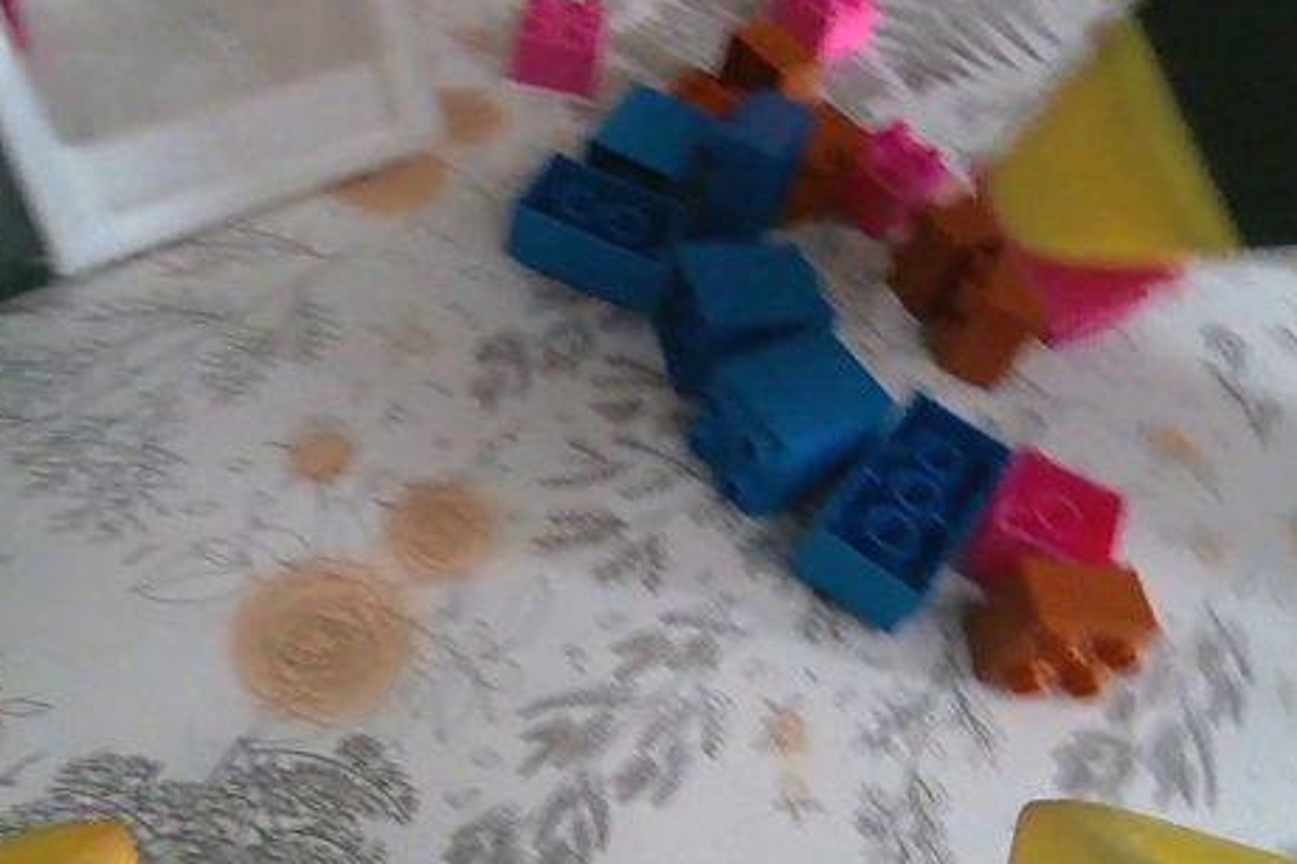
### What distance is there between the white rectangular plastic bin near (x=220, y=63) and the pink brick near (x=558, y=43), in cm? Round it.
About 12 cm.

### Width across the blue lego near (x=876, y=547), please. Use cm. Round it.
About 3 cm.

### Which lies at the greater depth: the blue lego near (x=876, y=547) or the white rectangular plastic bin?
The white rectangular plastic bin.

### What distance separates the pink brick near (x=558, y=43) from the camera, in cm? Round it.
About 39 cm.

